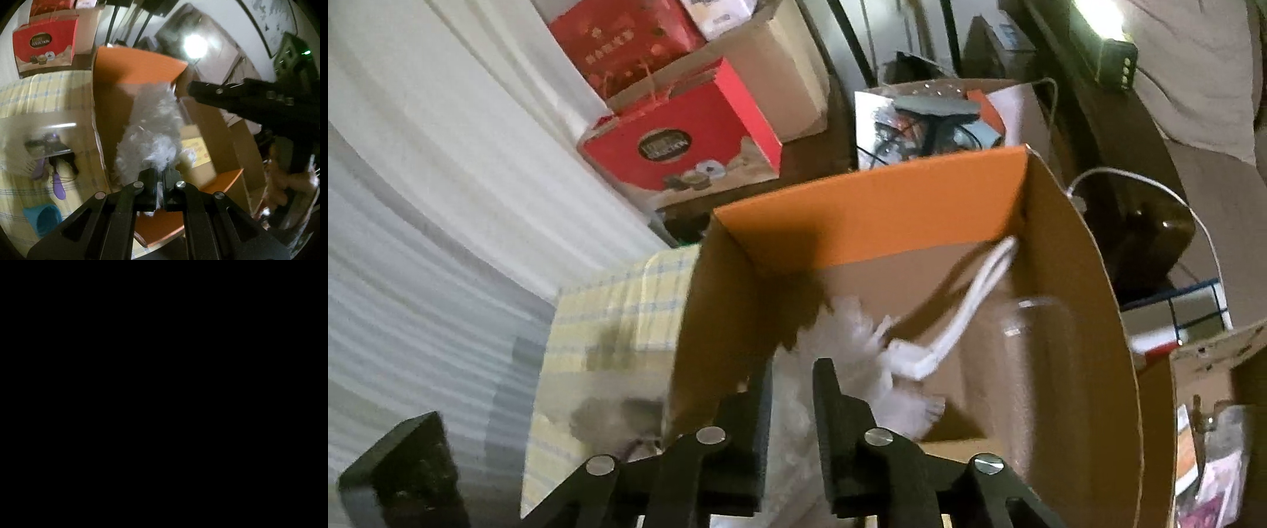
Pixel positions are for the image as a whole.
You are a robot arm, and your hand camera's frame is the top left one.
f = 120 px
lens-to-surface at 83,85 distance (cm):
22
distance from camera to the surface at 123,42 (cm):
68
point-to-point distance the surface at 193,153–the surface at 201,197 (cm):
13
